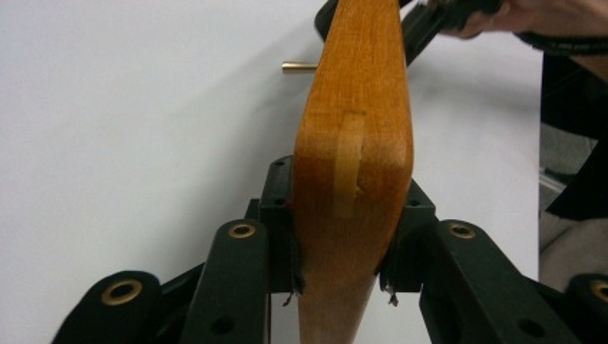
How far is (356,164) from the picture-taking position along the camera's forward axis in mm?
61

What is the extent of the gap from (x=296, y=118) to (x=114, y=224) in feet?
0.483

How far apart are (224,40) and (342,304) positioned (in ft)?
0.945

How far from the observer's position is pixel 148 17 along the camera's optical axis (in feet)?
1.000

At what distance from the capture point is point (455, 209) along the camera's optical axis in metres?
0.222

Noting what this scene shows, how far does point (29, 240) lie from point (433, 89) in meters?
0.338

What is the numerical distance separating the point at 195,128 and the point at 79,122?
0.248 ft

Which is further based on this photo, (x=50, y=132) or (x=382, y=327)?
(x=50, y=132)

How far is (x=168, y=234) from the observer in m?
0.172

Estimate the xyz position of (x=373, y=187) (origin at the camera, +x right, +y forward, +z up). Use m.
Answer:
(0.014, 0.062, -0.003)

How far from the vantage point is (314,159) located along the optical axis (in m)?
0.062

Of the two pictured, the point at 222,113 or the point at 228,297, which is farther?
the point at 222,113

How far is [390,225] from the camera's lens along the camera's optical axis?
0.224ft

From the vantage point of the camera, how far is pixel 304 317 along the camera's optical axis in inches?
3.75

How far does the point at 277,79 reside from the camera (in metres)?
0.281

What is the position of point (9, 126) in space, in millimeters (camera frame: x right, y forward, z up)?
(-189, 198, 29)

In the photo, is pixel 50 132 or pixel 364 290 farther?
pixel 50 132
